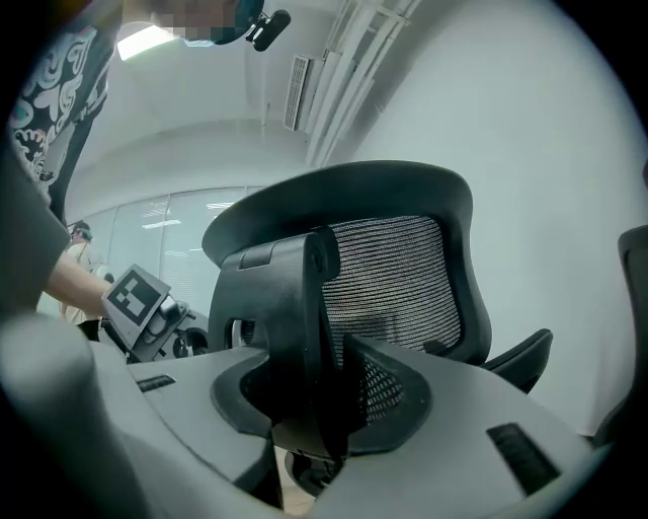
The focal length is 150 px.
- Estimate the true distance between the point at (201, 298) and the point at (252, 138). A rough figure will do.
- About 2.3 meters apart.
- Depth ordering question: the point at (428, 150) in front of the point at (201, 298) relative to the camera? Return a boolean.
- True
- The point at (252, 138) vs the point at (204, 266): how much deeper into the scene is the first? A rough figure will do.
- The gap is 0.4 meters.
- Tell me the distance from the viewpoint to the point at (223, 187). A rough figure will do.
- 1.7 meters from the camera.
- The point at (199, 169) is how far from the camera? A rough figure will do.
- Roughly 1.6 meters.
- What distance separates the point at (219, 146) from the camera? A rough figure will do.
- It's roughly 1.7 meters from the lens.
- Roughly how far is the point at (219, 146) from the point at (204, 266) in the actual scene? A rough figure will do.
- The distance is about 1.7 meters.
